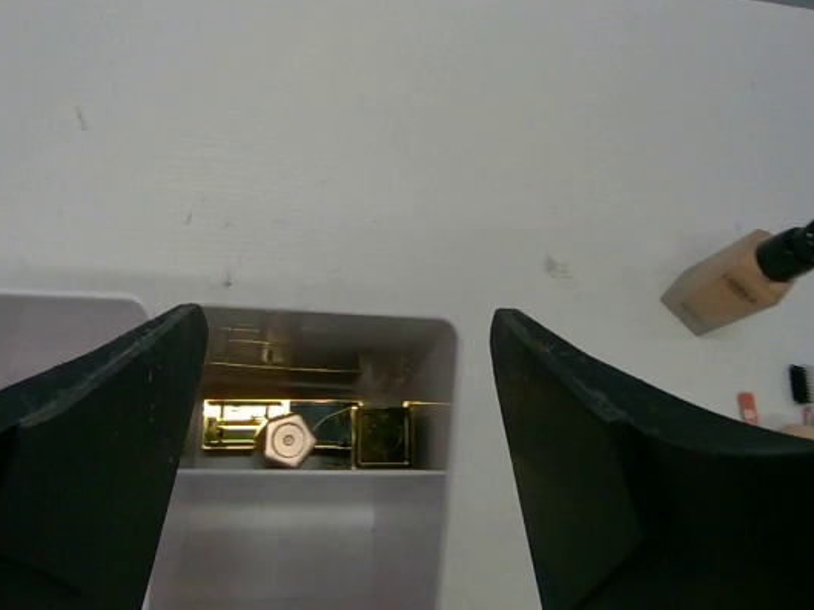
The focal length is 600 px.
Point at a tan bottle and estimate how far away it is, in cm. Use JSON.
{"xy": [750, 275], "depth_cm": 30.3}
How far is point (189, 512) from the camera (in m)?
0.274
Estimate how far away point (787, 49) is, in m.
0.468
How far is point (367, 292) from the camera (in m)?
0.334
